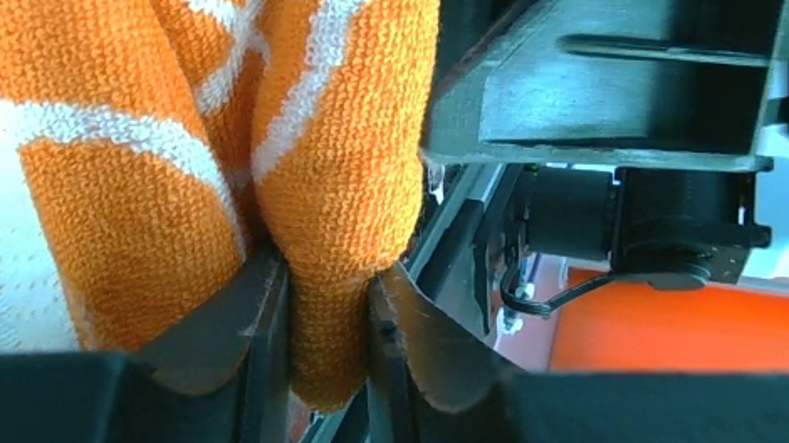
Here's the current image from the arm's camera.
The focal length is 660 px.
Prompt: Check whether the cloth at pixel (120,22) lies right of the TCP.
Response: No.

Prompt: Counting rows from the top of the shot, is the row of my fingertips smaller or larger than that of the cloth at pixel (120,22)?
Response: Larger.

